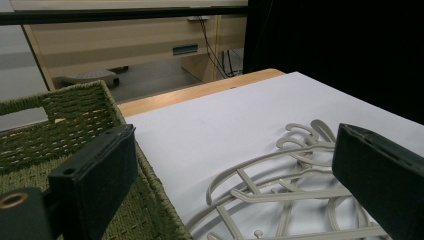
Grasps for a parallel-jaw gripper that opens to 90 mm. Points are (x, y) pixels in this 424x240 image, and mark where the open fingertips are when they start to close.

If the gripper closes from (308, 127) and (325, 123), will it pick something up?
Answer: Yes

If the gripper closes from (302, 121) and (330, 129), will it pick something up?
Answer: No

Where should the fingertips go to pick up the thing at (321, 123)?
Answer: [[313, 131], [330, 125]]

